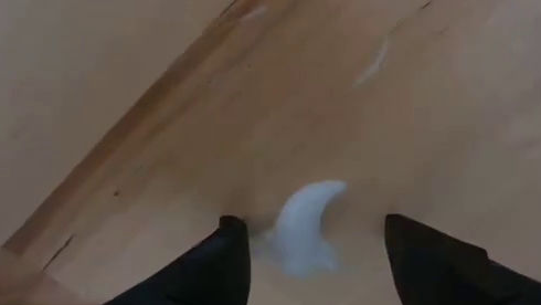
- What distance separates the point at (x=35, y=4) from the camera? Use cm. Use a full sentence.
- Seen from the camera, the point at (x=35, y=4) lies at a depth of 8.7 cm.
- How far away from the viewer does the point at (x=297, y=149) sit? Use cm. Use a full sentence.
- The camera's distance to the point at (x=297, y=149) comes out to 9.8 cm.
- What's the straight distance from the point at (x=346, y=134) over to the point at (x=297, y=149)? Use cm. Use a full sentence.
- The point at (x=346, y=134) and the point at (x=297, y=149) sit about 1.4 cm from each other.
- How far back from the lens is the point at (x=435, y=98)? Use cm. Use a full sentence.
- The z-distance from the camera to the point at (x=435, y=98) is 9.2 cm.
